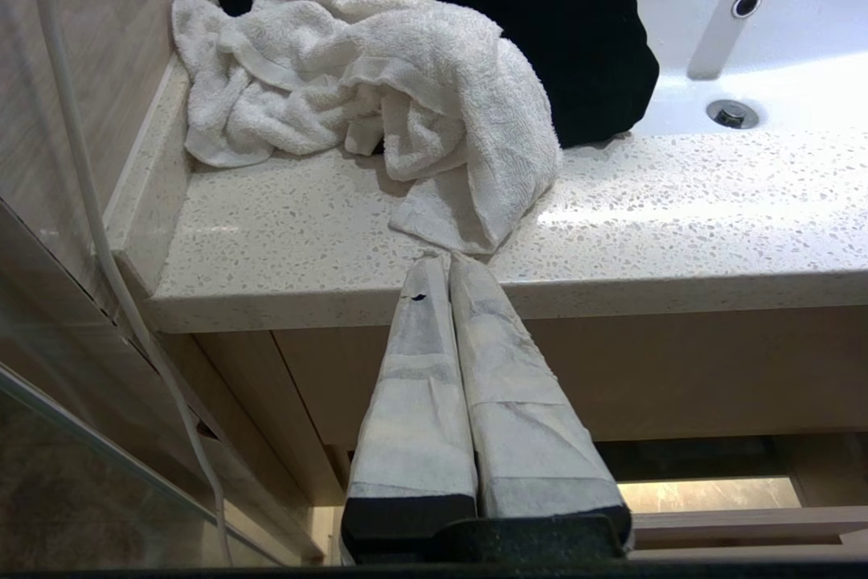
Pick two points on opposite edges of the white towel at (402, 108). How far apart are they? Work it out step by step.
True size ≈ 27.6 cm
Edge pixels: (173, 28), (558, 163)
Apparent size = √((558 - 173)² + (163 - 28)²) = 408 px
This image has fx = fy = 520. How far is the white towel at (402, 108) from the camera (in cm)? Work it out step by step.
Distance from the camera = focal length · true size / apparent size = 520 · 27.6 / 408 = 35.2 cm
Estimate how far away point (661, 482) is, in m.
0.833
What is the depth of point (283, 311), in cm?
30.8
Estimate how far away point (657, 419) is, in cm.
54.4
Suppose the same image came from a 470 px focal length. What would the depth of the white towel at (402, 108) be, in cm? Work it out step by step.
Distance from the camera = focal length · true size / apparent size = 470 · 27.6 / 408 = 31.8 cm
